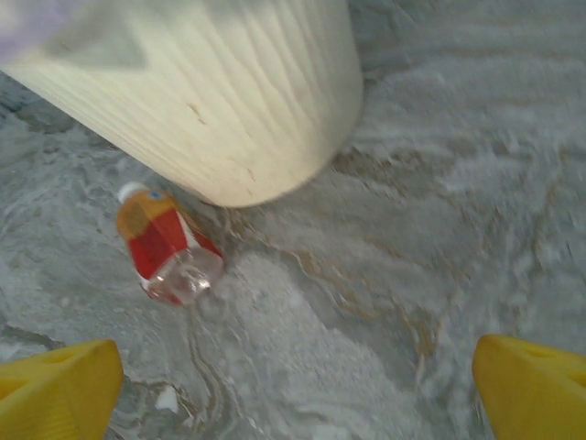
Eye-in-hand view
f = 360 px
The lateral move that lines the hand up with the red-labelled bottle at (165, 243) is 97 mm to the left.
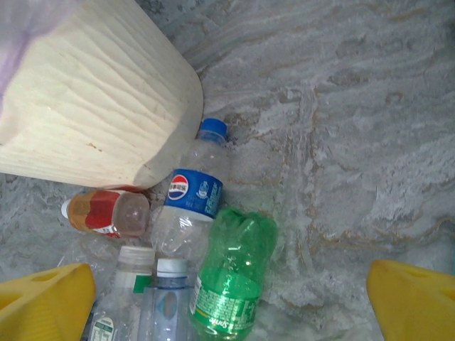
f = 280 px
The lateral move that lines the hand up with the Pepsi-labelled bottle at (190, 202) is 38 mm to the left.
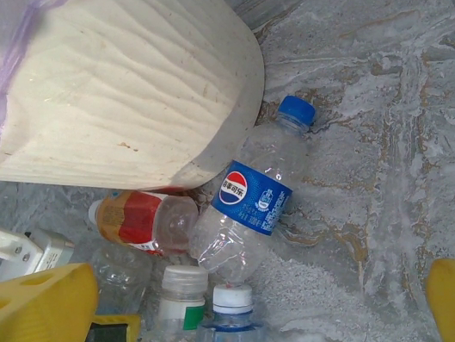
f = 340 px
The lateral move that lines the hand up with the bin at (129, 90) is 79 mm to the left.
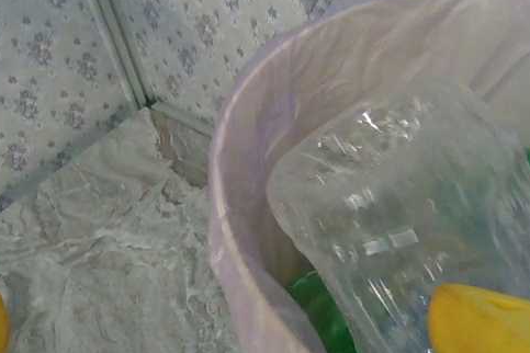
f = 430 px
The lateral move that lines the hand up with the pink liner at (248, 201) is 15 mm to the right.
